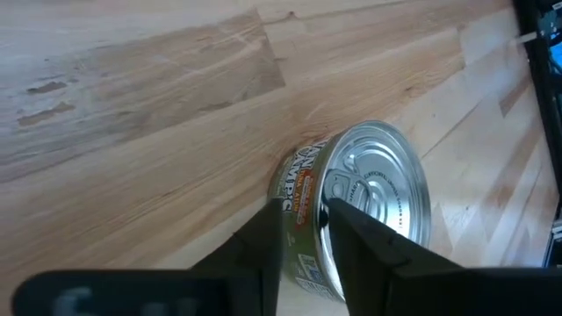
The fingertips would draw even with the can after a forward move of 2.1 centimetres.
The off-center distance of the can from the gripper centerline is 2.3 centimetres right.
